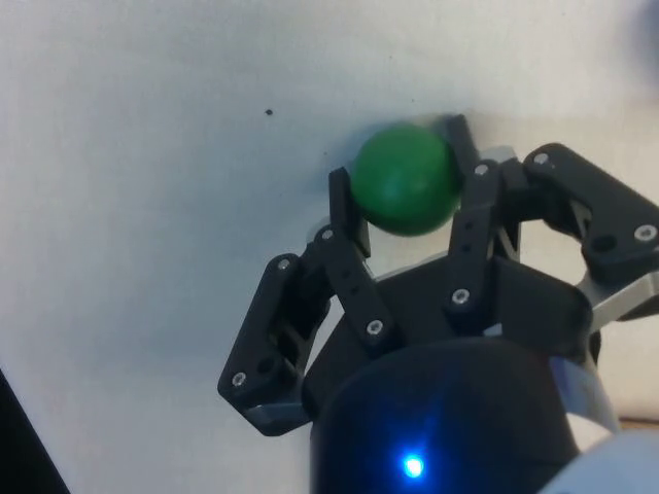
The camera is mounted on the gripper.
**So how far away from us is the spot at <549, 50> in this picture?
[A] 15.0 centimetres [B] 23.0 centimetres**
[B] 23.0 centimetres

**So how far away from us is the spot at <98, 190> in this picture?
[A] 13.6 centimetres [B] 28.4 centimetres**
[B] 28.4 centimetres

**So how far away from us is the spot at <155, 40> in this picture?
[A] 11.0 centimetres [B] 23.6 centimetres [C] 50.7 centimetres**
[B] 23.6 centimetres

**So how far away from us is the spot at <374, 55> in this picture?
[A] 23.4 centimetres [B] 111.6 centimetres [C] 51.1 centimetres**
[A] 23.4 centimetres

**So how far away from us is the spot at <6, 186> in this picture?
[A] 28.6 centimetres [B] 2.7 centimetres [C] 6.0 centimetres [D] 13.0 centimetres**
[A] 28.6 centimetres

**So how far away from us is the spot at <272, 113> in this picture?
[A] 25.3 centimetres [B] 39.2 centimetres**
[A] 25.3 centimetres

